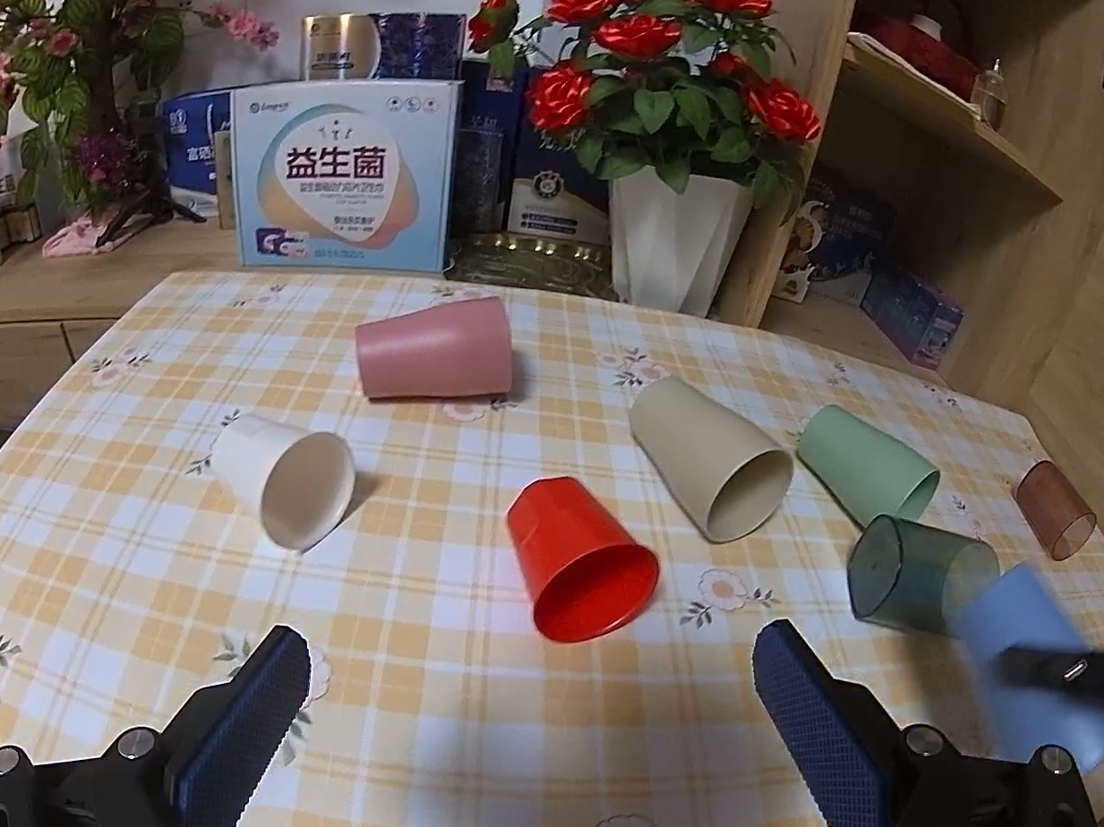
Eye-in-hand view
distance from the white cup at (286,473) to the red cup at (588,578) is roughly 16.7 centimeters
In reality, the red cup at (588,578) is 5.4 centimeters wide.
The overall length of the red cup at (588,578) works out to 8.4 centimeters.
